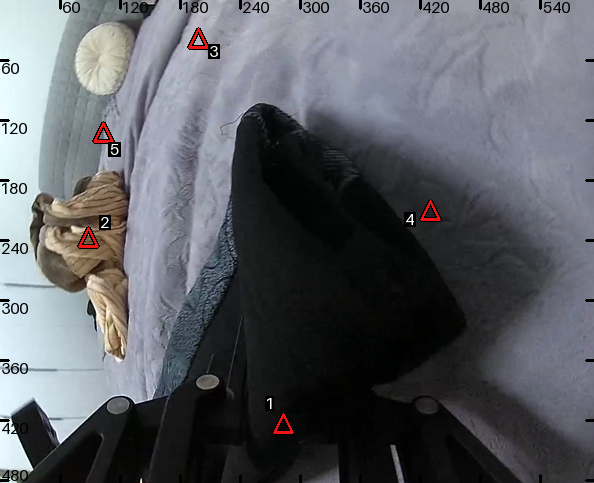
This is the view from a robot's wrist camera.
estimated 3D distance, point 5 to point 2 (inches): 44.3
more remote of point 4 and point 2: point 2
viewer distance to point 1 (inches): 2.8
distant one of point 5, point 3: point 5
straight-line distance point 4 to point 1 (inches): 3.4
